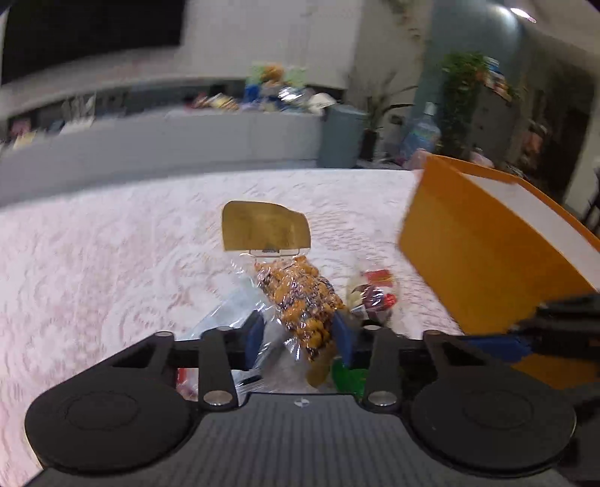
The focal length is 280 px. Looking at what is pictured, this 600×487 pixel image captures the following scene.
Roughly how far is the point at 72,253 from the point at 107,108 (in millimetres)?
1499

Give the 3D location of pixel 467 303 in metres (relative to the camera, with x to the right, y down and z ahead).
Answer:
(0.146, 0.046, 0.212)

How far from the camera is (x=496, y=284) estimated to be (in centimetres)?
18.1

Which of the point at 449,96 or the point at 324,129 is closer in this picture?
the point at 324,129

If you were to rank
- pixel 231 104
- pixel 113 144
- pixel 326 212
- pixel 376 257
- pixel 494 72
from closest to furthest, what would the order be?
pixel 376 257 < pixel 326 212 < pixel 113 144 < pixel 231 104 < pixel 494 72

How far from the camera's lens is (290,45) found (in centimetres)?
141.1

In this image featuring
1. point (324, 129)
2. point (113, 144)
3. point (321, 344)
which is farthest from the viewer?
point (324, 129)

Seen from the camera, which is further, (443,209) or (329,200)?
(329,200)

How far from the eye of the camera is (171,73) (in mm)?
1231

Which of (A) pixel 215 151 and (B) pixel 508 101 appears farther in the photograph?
(B) pixel 508 101

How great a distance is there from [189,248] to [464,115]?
270.3 centimetres

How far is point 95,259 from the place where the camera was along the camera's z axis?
22.3cm

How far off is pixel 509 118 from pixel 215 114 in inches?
119.19

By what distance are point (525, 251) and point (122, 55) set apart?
1790 mm

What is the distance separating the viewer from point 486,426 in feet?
0.131

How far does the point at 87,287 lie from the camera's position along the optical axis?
0.194 m

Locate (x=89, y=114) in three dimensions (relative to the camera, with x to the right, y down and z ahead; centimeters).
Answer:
(-117.5, -76.4, 107.8)

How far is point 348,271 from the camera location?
26.6cm

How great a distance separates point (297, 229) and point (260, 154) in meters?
1.497

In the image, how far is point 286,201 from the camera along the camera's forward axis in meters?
0.361

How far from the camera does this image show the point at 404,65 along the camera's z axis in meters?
1.754

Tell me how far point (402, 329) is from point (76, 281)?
0.962ft

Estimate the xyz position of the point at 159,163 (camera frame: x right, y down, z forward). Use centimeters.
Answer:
(-76.1, -47.8, 131.7)
